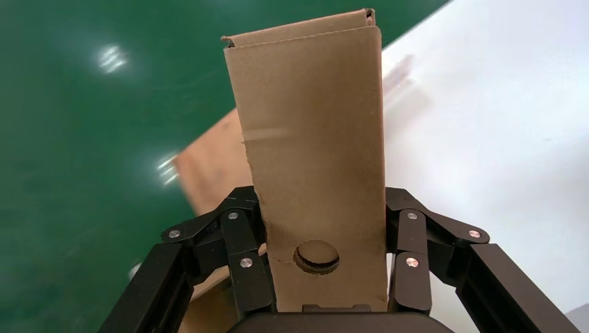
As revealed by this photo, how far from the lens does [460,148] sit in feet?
1.851

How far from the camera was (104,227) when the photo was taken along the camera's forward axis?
76.1 cm

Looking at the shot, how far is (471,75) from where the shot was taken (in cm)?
54.2

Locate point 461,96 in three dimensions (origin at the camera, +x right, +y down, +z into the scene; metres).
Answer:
(0.305, -0.136, 0.551)

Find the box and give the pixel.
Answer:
(312, 139)

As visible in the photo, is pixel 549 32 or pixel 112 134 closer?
pixel 549 32

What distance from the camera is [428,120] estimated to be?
22.42 inches

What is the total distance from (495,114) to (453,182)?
0.464 feet

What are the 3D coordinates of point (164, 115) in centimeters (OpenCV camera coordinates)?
(-29.8, -12.4, 68.5)

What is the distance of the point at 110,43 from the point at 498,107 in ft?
2.711

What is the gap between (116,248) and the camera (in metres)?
0.762

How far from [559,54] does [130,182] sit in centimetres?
89.9

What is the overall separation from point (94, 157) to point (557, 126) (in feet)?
3.205

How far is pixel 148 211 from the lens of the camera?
727mm

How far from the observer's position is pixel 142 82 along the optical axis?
0.687 metres

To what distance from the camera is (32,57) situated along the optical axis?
0.744m

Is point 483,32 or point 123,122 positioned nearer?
point 483,32
